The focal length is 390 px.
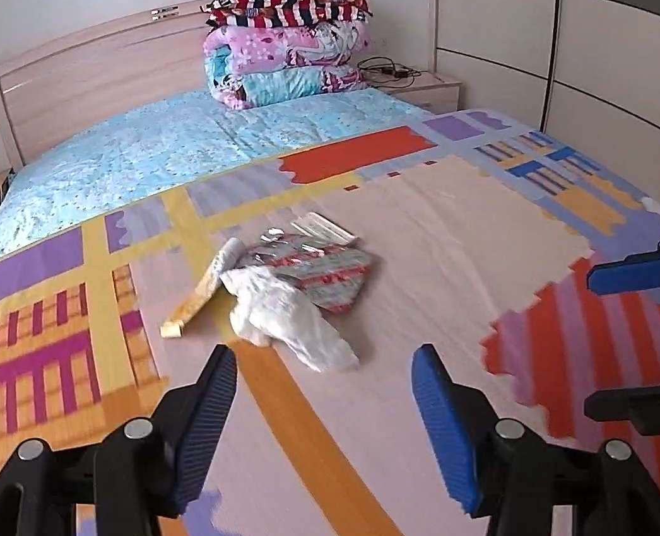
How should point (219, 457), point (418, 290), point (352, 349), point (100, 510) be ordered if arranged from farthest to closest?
point (418, 290) > point (352, 349) > point (219, 457) > point (100, 510)

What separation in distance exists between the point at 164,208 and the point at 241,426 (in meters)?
0.237

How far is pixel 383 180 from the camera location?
372mm

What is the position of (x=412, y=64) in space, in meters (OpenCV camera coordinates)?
(0.504, -1.235, 2.084)

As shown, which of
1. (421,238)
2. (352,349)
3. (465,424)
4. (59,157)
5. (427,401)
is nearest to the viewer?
(465,424)

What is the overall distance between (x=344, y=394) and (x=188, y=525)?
4.35 inches

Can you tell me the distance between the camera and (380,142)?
43.7 cm

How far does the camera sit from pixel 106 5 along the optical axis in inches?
46.82

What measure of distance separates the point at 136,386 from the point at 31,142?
1821 millimetres

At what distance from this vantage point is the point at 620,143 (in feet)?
4.385

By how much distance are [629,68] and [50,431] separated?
2.000 meters

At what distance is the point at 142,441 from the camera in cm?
6.9

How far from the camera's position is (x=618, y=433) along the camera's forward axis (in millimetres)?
169

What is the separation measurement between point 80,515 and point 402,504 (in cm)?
16.8

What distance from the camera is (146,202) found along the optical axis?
352 millimetres

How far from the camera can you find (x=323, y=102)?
1.410 m

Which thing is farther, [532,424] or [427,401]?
[532,424]

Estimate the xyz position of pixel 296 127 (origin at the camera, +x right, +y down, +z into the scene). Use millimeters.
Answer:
(-110, -459, 1204)

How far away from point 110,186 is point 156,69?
0.882 meters

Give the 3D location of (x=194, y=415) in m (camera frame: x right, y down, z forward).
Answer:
(-0.032, 0.035, 0.083)

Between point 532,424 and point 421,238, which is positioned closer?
point 532,424

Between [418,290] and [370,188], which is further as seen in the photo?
[370,188]

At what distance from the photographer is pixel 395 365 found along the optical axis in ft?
0.721
